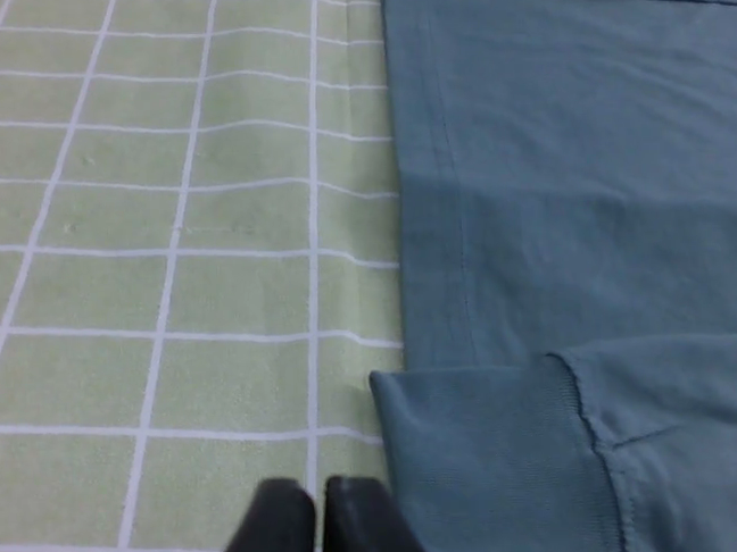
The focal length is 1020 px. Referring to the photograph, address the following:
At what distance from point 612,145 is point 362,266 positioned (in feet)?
0.418

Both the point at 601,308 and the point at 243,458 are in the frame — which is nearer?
the point at 243,458

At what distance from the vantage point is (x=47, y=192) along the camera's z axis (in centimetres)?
36.0

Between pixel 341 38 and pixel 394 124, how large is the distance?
7.5 centimetres

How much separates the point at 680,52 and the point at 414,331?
22.8 centimetres

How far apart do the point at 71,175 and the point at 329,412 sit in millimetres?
146

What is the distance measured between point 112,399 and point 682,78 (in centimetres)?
29.1

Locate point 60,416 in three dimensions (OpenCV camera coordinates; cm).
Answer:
(-8.6, 3.9, 28.3)

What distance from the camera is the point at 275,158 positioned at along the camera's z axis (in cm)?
38.6

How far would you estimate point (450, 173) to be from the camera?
0.386 m

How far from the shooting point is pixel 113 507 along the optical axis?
0.261m

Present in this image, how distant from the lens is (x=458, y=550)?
0.254 m

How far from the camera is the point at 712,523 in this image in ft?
0.878

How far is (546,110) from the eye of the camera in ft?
1.400

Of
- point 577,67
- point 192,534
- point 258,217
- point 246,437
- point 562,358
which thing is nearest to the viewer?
point 192,534

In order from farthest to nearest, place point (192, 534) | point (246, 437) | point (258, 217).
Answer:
1. point (258, 217)
2. point (246, 437)
3. point (192, 534)

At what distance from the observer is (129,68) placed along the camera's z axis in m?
0.430

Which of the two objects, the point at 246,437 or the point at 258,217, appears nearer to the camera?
the point at 246,437

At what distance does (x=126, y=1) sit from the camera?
1.567 ft

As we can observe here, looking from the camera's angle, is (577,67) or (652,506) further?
(577,67)

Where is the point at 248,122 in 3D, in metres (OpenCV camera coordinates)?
(-0.047, -0.061, 0.404)

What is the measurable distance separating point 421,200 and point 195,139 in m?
0.093

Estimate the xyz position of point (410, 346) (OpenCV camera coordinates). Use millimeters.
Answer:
(13, 22, 313)
